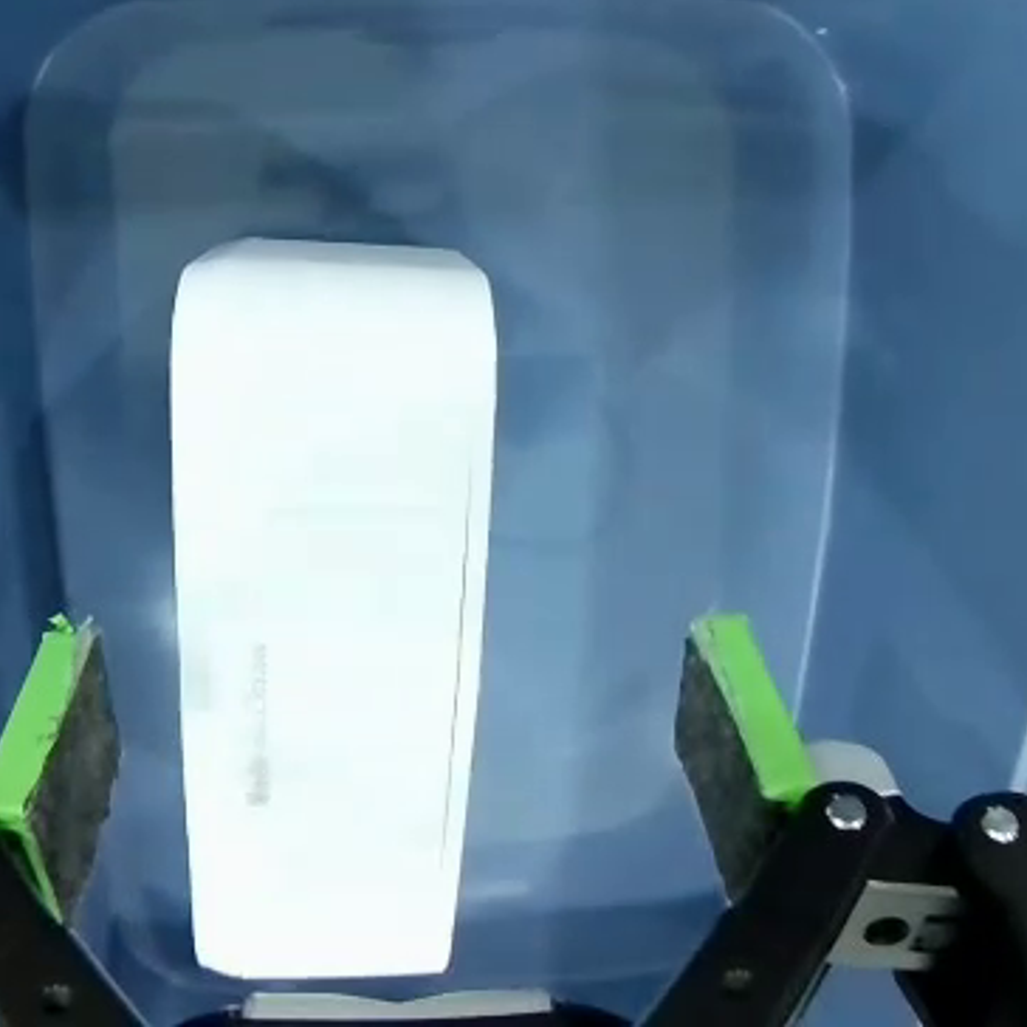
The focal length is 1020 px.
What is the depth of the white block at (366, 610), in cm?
16.3
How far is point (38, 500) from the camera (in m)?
0.222
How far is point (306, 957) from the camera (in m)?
0.171
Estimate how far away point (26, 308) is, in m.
0.219
